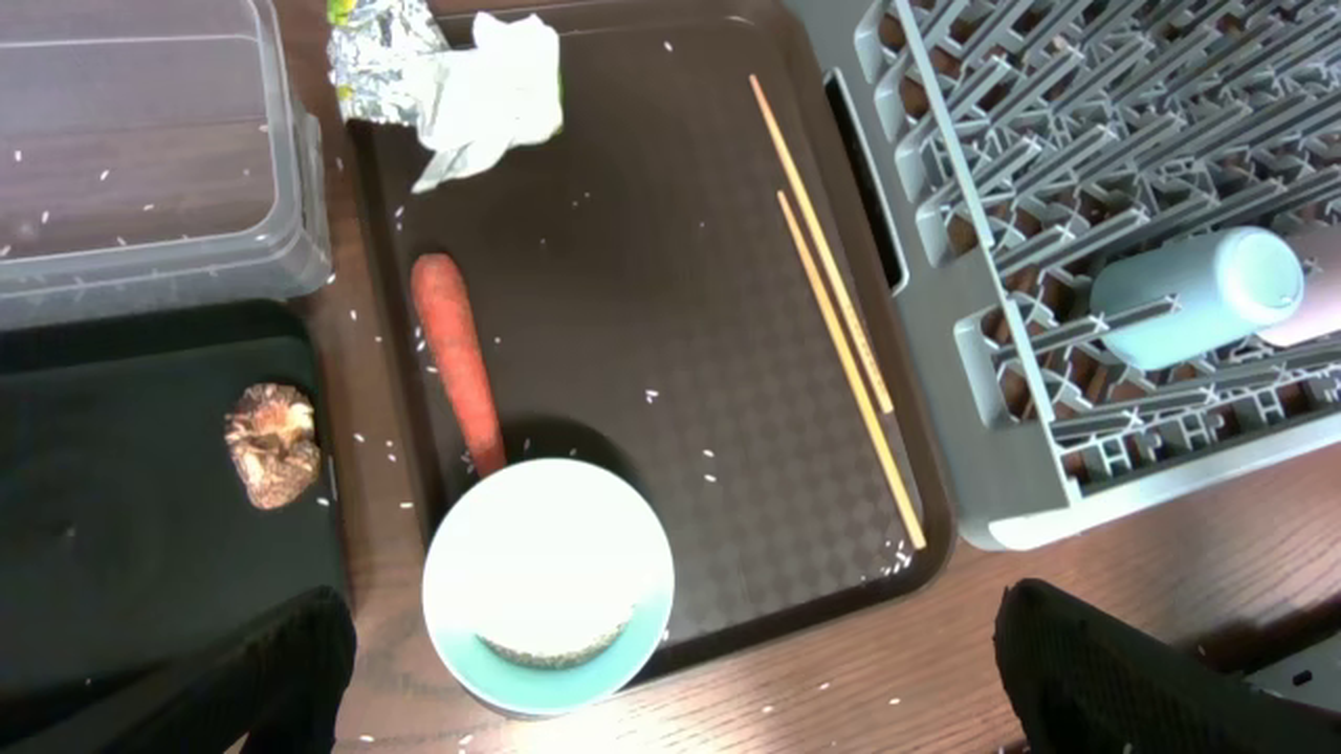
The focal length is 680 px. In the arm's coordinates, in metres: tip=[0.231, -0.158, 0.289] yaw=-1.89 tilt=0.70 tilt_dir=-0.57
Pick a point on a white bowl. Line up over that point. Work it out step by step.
White bowl: at (550, 587)
Spot straight below the gripper: (566, 550)
Gap right in the picture ~ -0.007 m
Gap up in the picture ~ -0.019 m
Picture right, in the arm's axes = (cos(yaw), sin(yaw)) = (cos(-1.89), sin(-1.89)) = (-0.314, -0.949)
Picture up, in the arm's axes = (-sin(yaw), cos(yaw)) = (0.949, -0.314)
Move = gap right * picture right + gap up * picture up = -0.007 * (-0.314, -0.949) + (-0.019) * (0.949, -0.314) = (-0.016, 0.013) m
Goal = tip + move = (0.231, -0.158) + (-0.016, 0.013) = (0.215, -0.145) m
Distance to move = sqrt((-0.016)**2 + 0.013**2) = 0.021 m
Lined up already (within 0.02 m)? 0.021 >= 0.02, so no
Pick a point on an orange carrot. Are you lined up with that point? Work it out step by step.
Orange carrot: at (455, 363)
Spot straight below the gripper: (566, 550)
Gap right in the picture ~ -0.063 m
Gap up in the picture ~ 0.097 m
Picture right, in the arm's axes = (cos(yaw), sin(yaw)) = (cos(-1.89), sin(-1.89)) = (-0.314, -0.949)
Picture up, in the arm's axes = (-sin(yaw), cos(yaw)) = (0.949, -0.314)
Move = gap right * picture right + gap up * picture up = -0.063 * (-0.314, -0.949) + 0.097 * (0.949, -0.314) = (0.112, 0.029) m
Goal = tip + move = (0.231, -0.158) + (0.112, 0.029) = (0.343, -0.129) m
Distance to move = sqrt(0.112**2 + 0.029**2) = 0.116 m
Lined up (within 0.02 m)? 0.116 >= 0.02, so no
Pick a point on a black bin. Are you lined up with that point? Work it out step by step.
Black bin: at (126, 547)
Spot straight below the gripper: (566, 550)
Gap right in the picture ~ -0.218 m
Gap up in the picture ~ 0.000 m
Picture right, in the arm's axes = (cos(yaw), sin(yaw)) = (cos(-1.89), sin(-1.89)) = (-0.314, -0.949)
Picture up, in the arm's axes = (-sin(yaw), cos(yaw)) = (0.949, -0.314)
Move = gap right * picture right + gap up * picture up = -0.218 * (-0.314, -0.949) + 0.000 * (0.949, -0.314) = (0.068, 0.207) m
Goal = tip + move = (0.231, -0.158) + (0.068, 0.207) = (0.299, 0.049) m
Distance to move = sqrt(0.068**2 + 0.207**2) = 0.218 m
Lined up (within 0.02 m)? 0.218 >= 0.02, so no
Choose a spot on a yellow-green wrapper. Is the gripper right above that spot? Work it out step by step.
Yellow-green wrapper: at (382, 45)
Spot straight below the gripper: (566, 550)
Gap right in the picture ~ -0.112 m
Gap up in the picture ~ 0.264 m
Picture right, in the arm's axes = (cos(yaw), sin(yaw)) = (cos(-1.89), sin(-1.89)) = (-0.314, -0.949)
Picture up, in the arm's axes = (-sin(yaw), cos(yaw)) = (0.949, -0.314)
Move = gap right * picture right + gap up * picture up = -0.112 * (-0.314, -0.949) + 0.264 * (0.949, -0.314) = (0.286, 0.023) m
Goal = tip + move = (0.231, -0.158) + (0.286, 0.023) = (0.517, -0.135) m
Distance to move = sqrt(0.286**2 + 0.023**2) = 0.287 m
Lined up (within 0.02 m)? 0.287 >= 0.02, so no
